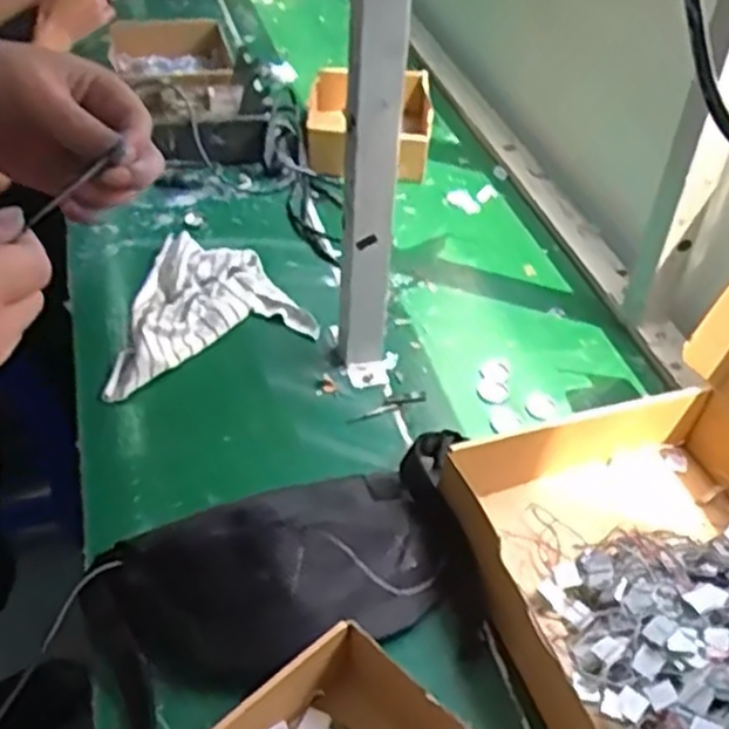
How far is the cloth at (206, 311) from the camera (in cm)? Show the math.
Edge pixels: (101, 394), (319, 325)
True size ≈ 25.4 cm
Size in pixels = √((319 - 101)² + (394 - 325)²) = 229 px
Focal length ≈ 860 px
Distance from the camera = focal length · true size / size in pixels = 860 · 25.4 / 229 = 95.4 cm
